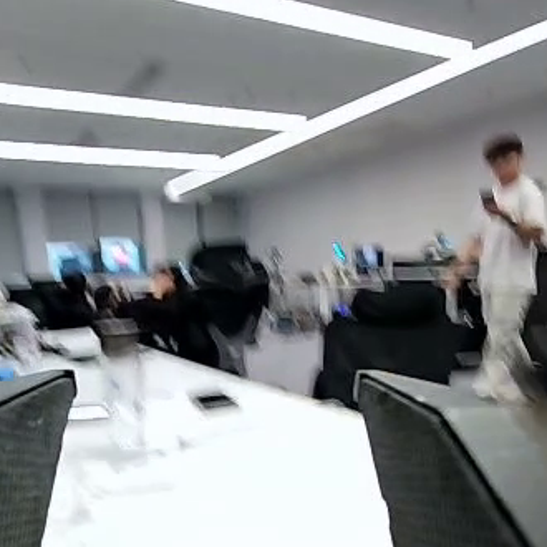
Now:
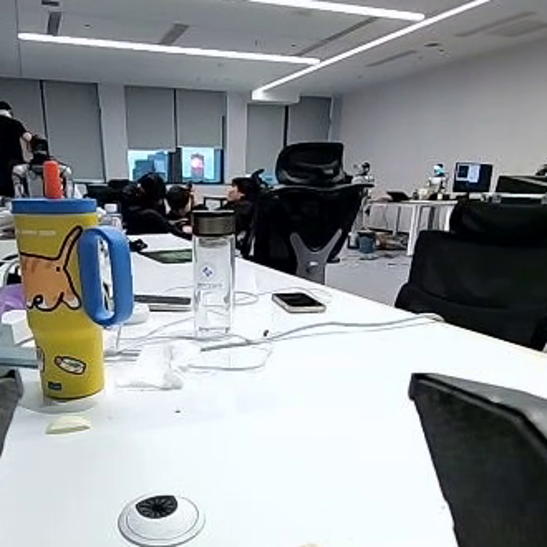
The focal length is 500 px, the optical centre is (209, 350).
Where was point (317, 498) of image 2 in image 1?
out of view
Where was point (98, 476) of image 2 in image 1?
out of view
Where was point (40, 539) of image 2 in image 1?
out of view
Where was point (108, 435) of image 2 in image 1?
out of view
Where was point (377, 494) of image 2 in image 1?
out of view
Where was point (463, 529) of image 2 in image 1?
on the gripper
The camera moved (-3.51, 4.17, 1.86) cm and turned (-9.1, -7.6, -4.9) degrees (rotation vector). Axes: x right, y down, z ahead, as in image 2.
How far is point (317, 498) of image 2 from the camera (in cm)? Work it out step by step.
Same point in image 1: out of view, so can't triangulate
Depth by eye: about 37.5 cm
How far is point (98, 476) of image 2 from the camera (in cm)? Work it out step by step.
Same point in image 1: out of view, so can't triangulate
Depth by eye: about 40.3 cm
